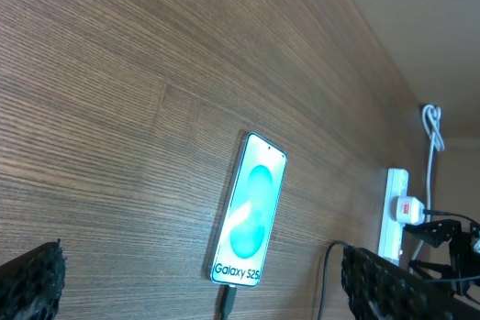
(1) how long is the phone actually, not in the image
Solution: Probably 14.6 centimeters.
(2) Tell me the distance between the camera and the phone.
Solution: Looks like 30.4 centimeters.
